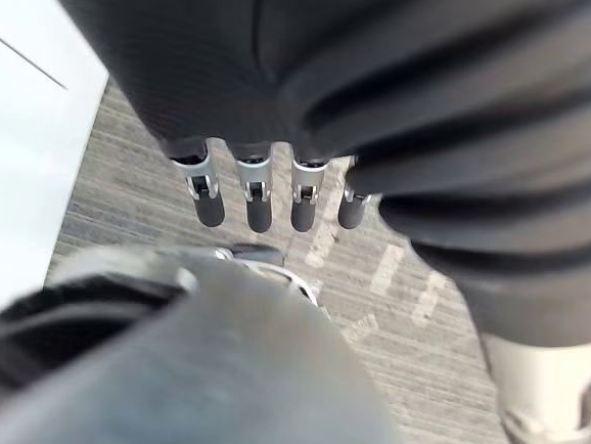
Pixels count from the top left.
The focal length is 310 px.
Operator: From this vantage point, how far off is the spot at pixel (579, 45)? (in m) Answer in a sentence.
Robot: The camera's distance to the spot at pixel (579, 45) comes out to 0.04 metres.
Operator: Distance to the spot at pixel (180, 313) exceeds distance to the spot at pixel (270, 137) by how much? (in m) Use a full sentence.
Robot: The distance from the camera to the spot at pixel (180, 313) exceeds that to the spot at pixel (270, 137) by 0.04 metres.
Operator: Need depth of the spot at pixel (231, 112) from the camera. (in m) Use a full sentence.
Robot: The estimated depth of the spot at pixel (231, 112) from the camera is 0.08 metres.
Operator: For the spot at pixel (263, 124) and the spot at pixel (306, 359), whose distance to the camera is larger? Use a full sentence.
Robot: Depth comparison of the spot at pixel (263, 124) and the spot at pixel (306, 359): the farther is the spot at pixel (306, 359).
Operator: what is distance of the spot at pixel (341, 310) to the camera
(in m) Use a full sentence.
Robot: In camera coordinates, the spot at pixel (341, 310) has a depth of 0.67 metres.
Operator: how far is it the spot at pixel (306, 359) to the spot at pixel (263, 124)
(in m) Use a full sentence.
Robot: Measured point to point, the spot at pixel (306, 359) and the spot at pixel (263, 124) are 0.09 metres apart.
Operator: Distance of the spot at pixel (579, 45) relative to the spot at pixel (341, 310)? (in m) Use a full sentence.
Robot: The spot at pixel (341, 310) and the spot at pixel (579, 45) sit about 0.67 metres from each other.
